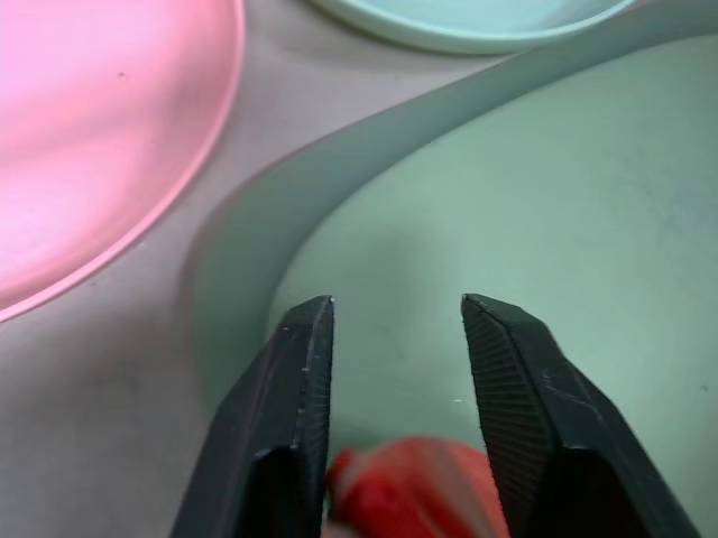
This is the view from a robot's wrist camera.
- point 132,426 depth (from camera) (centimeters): 13.0
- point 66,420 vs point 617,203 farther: point 617,203
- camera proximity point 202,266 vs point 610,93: point 202,266
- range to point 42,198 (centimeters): 13.8
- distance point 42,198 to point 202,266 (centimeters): 5.4
